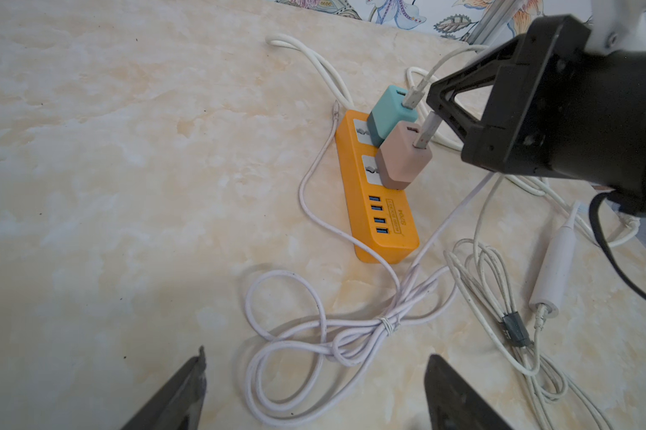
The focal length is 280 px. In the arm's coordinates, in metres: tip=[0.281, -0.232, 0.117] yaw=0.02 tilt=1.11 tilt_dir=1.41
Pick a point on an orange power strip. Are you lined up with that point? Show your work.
Orange power strip: at (381, 221)
Spot straight below the gripper: (260, 397)
Gap right in the picture ≈ 0.085 m
Gap up in the picture ≈ 0.121 m
Picture right, in the arm's axes = (cos(yaw), sin(yaw)) = (cos(0.02), sin(0.02)) = (1.000, 0.020)
Picture up, in the arm's axes = (-sin(yaw), cos(yaw)) = (-0.020, 1.000)
Move = gap right × picture right + gap up × picture up = 0.085 × (1.000, 0.020) + 0.121 × (-0.020, 1.000) = (0.083, 0.123) m
Goal = tip + move = (0.281, -0.232) + (0.083, 0.123) = (0.364, -0.109) m
Length of the move = √(0.083² + 0.123²) = 0.148 m
Lined up (within 0.02 m)? 0.148 ≥ 0.02, so no
